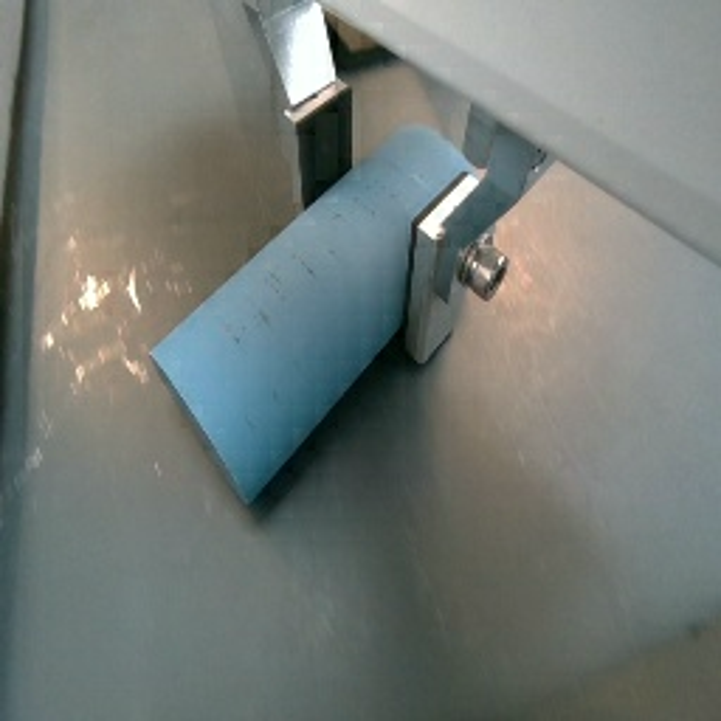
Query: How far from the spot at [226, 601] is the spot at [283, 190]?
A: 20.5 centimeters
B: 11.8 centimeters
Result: B
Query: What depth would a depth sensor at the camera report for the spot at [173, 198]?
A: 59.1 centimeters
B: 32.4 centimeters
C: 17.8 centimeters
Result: C
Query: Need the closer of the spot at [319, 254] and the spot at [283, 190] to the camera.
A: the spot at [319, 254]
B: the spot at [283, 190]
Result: A
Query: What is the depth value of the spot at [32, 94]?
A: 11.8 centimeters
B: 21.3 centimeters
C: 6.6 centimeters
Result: B
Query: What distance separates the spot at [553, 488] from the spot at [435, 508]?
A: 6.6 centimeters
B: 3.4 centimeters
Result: B
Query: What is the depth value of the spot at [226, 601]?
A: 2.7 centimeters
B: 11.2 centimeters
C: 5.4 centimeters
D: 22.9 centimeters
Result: B
